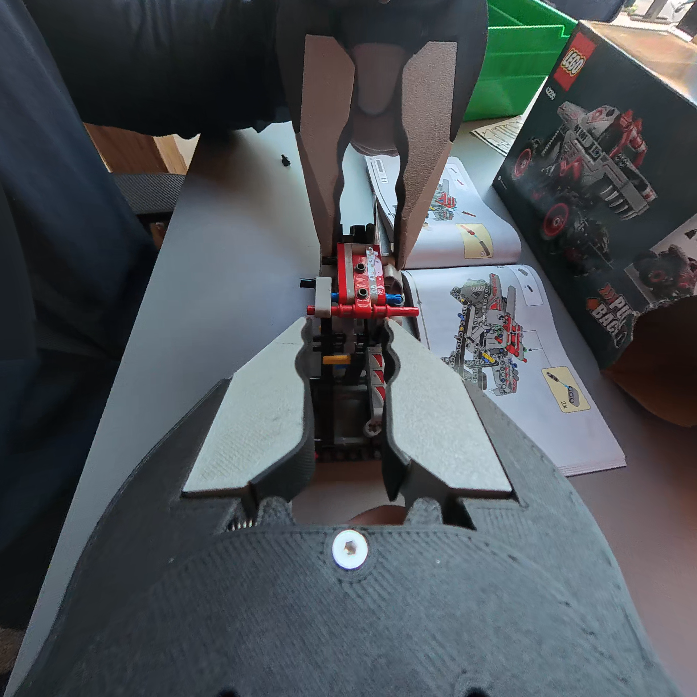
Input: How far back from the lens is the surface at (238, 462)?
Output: 7 centimeters.
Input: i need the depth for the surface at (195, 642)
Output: 4 centimeters.
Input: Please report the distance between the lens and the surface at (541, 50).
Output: 38 centimeters.
